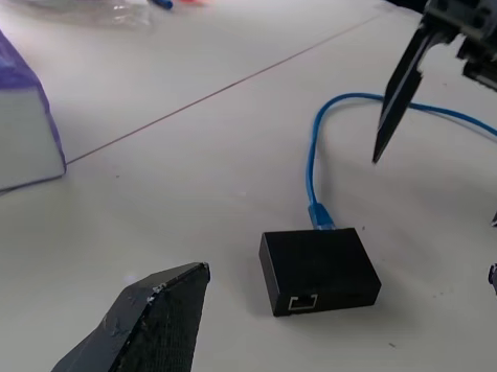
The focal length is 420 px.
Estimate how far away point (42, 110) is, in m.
0.203
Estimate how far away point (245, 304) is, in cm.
19.2
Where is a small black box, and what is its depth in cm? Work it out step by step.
Pixel: (318, 271)
Endpoints: (265, 275), (371, 263)
Span in the image = √((371 - 265)² + (275 - 263)²) = 107 px
Physical span ≈ 5.2 cm
Depth = focal length × physical span / span in the image = 420 × 5.2 / 107 = 20.4 cm
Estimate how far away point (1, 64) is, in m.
0.195
